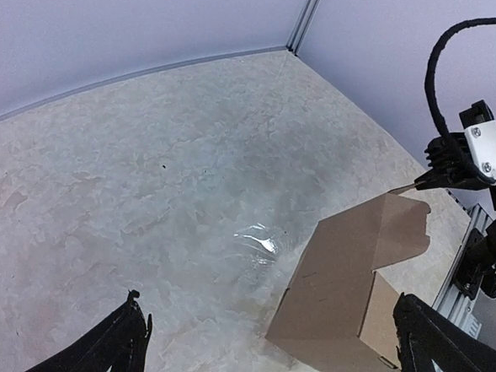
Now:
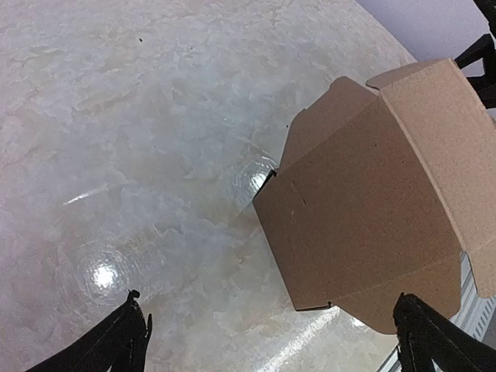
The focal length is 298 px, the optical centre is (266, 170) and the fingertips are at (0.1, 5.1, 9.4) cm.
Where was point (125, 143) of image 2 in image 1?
[167, 259]
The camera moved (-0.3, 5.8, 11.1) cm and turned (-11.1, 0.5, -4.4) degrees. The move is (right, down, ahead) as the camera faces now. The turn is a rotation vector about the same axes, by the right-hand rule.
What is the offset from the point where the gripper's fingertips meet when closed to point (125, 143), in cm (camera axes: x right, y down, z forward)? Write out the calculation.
Match in image 1: (167, 259)
Lens distortion: too large to triangulate
Depth ≈ 25.8 cm
Right of the camera ≈ -13.3 cm
Down from the camera ≈ -2.5 cm
From the fingertips = (right, down, depth) − fingertips = (-13.3, -2.5, 25.8) − (0.1, 5.1, 9.4) = (-13.4, -7.6, 16.4) cm
Would closing now pinch that exact spot? no
